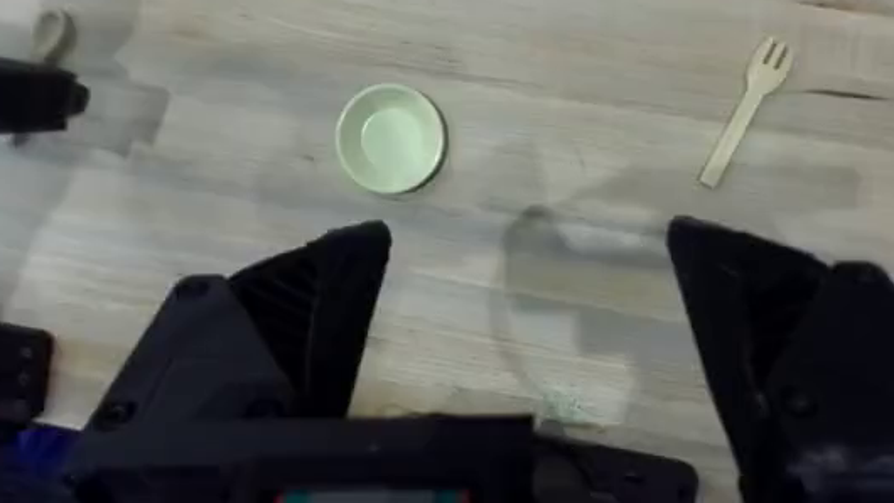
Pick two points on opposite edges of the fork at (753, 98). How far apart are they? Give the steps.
Actual span: about 11.2 cm
Opposite edges: (710, 186), (782, 42)
Apparent span = sqrt((782 - 710)^2 + (186 - 42)^2) = 161 px
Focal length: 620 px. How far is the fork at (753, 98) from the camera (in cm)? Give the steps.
Depth = focal length * actual span / apparent span = 620 * 11.2 / 161 = 43.1 cm
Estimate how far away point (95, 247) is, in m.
0.471
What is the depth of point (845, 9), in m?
0.430
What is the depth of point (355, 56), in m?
0.457
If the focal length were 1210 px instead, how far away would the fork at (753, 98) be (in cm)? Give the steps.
Depth = focal length * actual span / apparent span = 1210 * 11.2 / 161 = 84.2 cm
